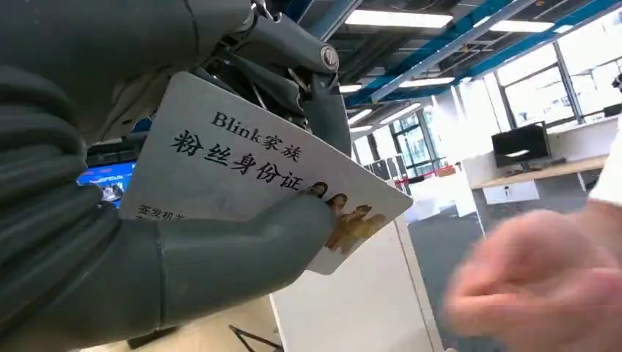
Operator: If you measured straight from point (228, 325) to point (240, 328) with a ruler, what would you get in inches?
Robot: About 2.6 inches.
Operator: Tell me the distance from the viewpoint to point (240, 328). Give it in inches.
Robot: About 30.9 inches.
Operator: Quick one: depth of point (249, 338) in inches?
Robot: About 28.3 inches.
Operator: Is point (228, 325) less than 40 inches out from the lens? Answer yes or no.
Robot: Yes.
